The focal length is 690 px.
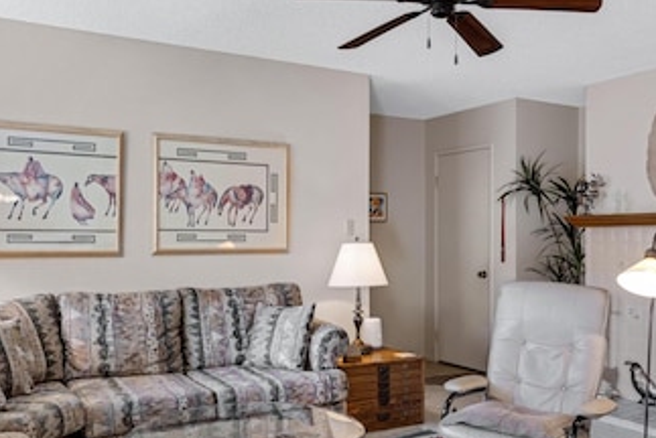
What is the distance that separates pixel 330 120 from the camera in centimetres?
517

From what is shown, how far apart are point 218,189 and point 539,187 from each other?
295 cm

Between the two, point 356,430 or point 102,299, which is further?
point 102,299

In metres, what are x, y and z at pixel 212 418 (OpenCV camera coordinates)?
(-0.61, 1.07, 3.65)

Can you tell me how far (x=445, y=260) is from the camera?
268 inches

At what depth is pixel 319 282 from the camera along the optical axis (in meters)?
5.11

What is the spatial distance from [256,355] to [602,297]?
210 cm

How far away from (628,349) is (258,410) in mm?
2909

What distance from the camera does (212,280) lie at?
473 cm

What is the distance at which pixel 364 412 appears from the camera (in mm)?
4420

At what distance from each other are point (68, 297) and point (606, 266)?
3.82 meters

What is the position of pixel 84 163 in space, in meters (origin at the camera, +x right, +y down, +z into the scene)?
(-1.48, -0.33, 4.34)

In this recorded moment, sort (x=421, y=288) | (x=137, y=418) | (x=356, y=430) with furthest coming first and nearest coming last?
(x=421, y=288) → (x=137, y=418) → (x=356, y=430)

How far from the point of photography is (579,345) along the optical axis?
3.33 metres

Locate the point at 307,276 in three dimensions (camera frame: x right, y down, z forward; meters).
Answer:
(-0.14, 0.43, 5.06)

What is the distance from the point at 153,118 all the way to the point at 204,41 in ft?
1.95

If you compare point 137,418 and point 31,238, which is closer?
point 137,418

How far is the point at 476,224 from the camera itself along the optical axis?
6.45m

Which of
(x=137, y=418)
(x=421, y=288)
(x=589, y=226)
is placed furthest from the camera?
(x=421, y=288)

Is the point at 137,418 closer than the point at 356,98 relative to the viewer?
Yes

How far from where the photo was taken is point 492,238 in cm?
626

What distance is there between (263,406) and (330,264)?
1561 mm

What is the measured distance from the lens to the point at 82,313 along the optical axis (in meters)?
4.09
